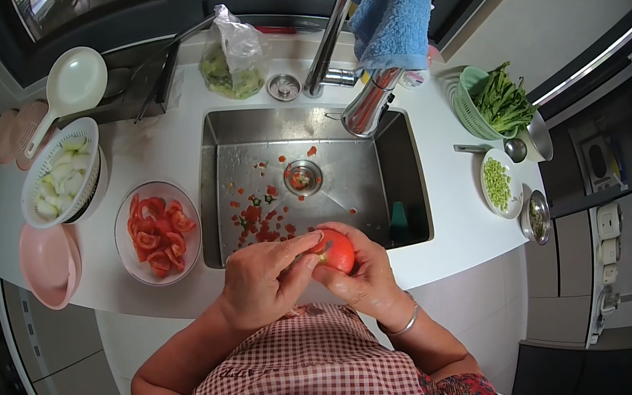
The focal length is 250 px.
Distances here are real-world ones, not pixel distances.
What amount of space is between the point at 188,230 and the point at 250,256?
0.830 ft

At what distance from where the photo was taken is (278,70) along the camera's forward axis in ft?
1.96

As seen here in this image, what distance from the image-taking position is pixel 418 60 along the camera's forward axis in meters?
0.19

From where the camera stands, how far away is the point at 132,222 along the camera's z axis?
1.411 ft

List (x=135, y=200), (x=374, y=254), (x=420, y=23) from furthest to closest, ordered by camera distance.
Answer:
(x=135, y=200) > (x=374, y=254) > (x=420, y=23)

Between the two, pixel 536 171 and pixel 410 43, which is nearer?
pixel 410 43

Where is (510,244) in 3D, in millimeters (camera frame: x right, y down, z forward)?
(629, 164, 610)

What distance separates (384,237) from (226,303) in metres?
0.64

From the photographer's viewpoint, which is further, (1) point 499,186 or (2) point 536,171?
(2) point 536,171

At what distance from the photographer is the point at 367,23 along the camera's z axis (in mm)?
212

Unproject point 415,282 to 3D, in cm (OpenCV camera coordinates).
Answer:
(23.6, 20.5, 53.3)

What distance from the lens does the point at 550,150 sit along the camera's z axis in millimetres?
671

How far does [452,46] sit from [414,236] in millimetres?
613

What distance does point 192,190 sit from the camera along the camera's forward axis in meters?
0.50

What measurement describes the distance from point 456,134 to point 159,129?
2.765 feet

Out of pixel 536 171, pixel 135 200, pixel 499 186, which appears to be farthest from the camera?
pixel 536 171

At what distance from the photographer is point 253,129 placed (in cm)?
80.2

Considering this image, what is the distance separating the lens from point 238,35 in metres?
0.35

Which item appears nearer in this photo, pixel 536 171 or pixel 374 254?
pixel 374 254

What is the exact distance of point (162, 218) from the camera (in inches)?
17.19

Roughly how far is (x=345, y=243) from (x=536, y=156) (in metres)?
0.90

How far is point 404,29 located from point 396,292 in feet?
0.95

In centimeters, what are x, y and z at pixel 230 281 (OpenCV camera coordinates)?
(-10.6, 10.4, 28.0)
